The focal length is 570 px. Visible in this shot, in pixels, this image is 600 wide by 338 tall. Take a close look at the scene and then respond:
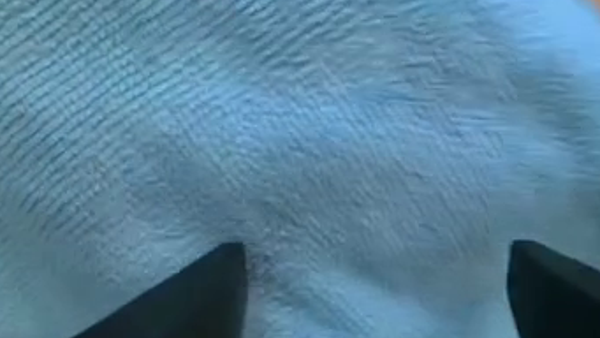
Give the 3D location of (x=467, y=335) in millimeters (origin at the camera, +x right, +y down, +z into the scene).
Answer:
(42, 42, 142)

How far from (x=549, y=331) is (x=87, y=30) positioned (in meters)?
0.09

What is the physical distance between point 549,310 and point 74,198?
89mm

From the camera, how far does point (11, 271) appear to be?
0.12 m

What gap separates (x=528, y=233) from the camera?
0.432 feet

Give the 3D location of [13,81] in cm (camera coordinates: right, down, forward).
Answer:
(-5.2, -1.6, 10.6)

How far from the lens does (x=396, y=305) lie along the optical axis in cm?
13.6

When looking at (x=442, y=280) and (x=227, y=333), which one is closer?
(x=227, y=333)

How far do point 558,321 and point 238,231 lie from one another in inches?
2.59

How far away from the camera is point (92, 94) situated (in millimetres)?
108

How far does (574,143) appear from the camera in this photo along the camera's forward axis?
0.12 meters

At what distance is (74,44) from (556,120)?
98 mm

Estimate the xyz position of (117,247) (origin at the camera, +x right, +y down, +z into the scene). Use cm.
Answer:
(-3.8, 1.6, 12.0)

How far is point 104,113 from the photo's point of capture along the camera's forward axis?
4.30 inches

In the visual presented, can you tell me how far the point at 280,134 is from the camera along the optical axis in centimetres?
11.3

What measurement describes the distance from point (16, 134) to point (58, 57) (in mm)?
17

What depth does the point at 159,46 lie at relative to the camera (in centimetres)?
10.7

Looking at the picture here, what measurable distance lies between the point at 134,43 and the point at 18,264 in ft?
0.18

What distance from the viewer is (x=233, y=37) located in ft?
0.35
